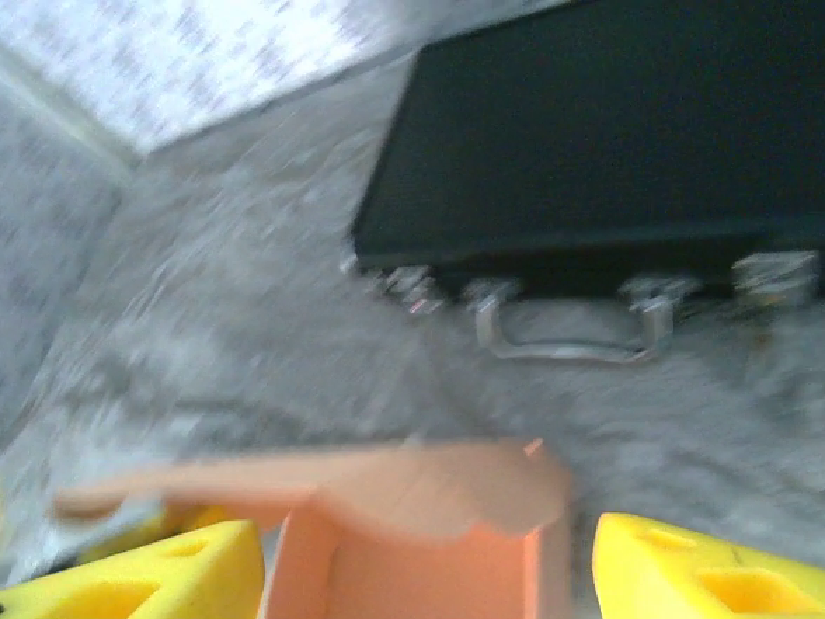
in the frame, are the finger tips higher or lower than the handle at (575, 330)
Lower.

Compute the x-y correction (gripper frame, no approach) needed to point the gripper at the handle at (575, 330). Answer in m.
Right by 0.090 m / down by 0.062 m.

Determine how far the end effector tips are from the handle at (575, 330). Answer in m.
approx 0.250 m

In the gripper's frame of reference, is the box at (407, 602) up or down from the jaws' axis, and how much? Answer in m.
Down by 0.174 m.

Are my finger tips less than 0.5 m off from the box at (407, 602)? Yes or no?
Yes.

